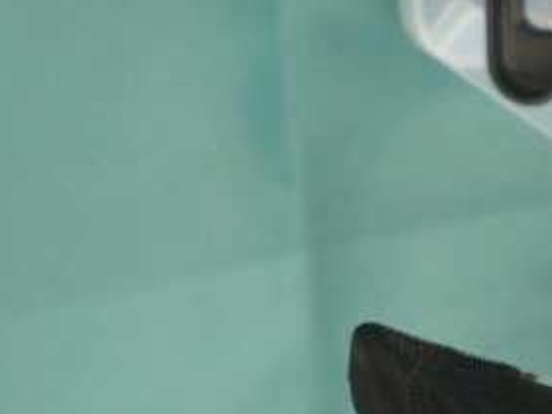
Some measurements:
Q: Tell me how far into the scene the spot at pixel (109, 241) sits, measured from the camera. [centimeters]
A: Its depth is about 41.1 cm.
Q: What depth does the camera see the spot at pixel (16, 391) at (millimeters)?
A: Approximately 420 mm.
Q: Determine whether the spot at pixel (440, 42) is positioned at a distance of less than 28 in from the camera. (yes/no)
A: Yes
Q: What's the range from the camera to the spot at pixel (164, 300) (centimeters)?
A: 42.5 cm or so.
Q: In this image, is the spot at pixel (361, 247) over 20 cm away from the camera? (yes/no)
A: Yes
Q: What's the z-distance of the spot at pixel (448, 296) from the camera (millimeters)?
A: Close to 458 mm.
